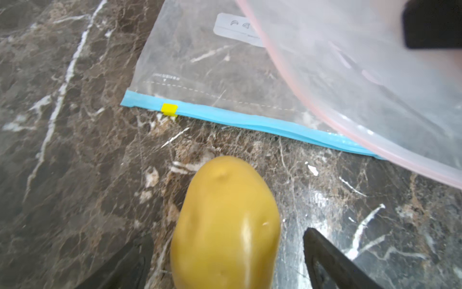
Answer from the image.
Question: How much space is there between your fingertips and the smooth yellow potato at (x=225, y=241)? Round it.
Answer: 1 centimeter

